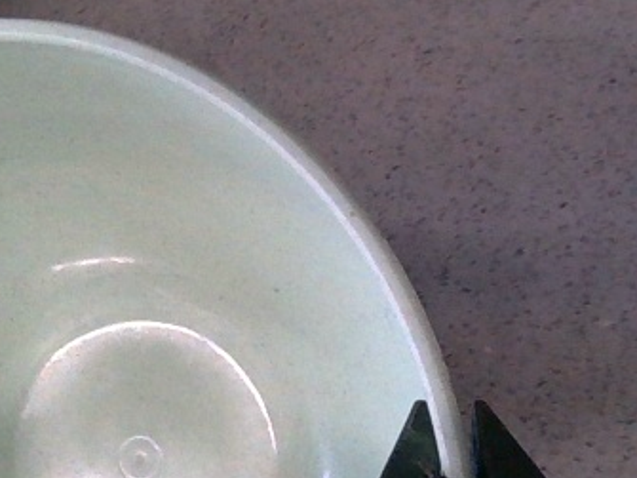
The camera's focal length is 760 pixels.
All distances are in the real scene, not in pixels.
line length the point at (x=335, y=429) to the point at (x=411, y=40) ... 8.6 inches.
distance from camera to the point at (x=139, y=383) ... 6.1 inches.
farther of the point at (x=21, y=124) and the point at (x=636, y=317) ... The point at (x=636, y=317).
which farther the point at (x=124, y=178) vs the point at (x=411, y=40) ... The point at (x=411, y=40).
farther of the point at (x=615, y=256) and the point at (x=335, y=429) ... The point at (x=615, y=256).
